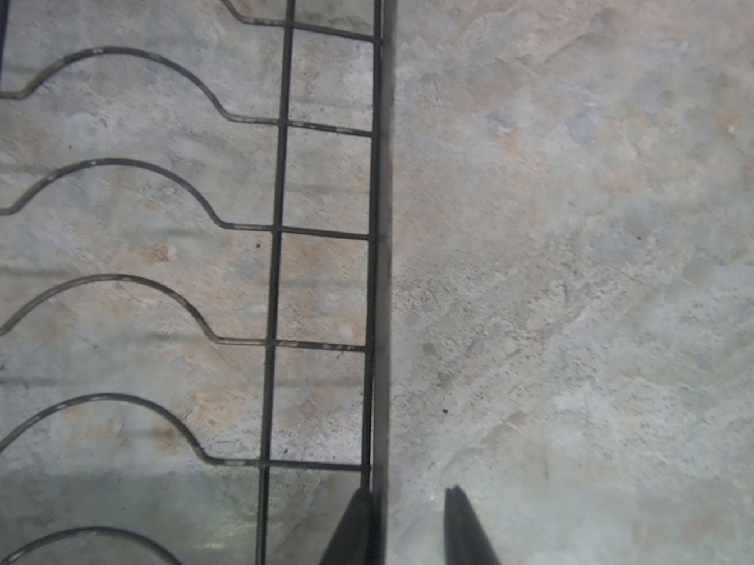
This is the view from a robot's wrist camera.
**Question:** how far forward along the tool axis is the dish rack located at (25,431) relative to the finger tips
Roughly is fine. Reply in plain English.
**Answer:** The approach-axis offset between the TCP and the dish rack located at (25,431) is 4cm.

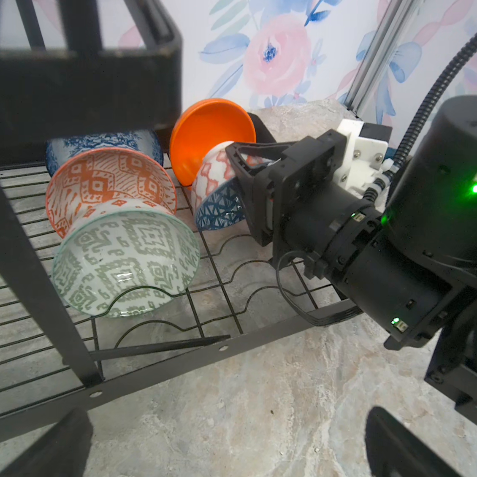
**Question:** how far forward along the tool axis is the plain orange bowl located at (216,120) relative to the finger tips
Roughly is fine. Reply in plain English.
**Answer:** The approach-axis offset between the TCP and the plain orange bowl located at (216,120) is 32cm.

